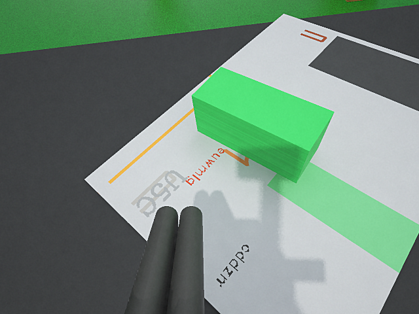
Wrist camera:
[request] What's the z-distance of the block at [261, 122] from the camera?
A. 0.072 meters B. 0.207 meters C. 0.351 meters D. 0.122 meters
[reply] B
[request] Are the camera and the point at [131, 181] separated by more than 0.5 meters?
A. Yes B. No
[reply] B
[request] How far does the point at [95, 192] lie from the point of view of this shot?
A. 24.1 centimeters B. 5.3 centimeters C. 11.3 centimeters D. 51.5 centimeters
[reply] A
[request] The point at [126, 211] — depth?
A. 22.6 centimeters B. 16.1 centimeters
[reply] A
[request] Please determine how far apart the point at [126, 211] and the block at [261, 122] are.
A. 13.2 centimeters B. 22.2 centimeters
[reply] A
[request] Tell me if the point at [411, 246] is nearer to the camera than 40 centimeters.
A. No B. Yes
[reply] B
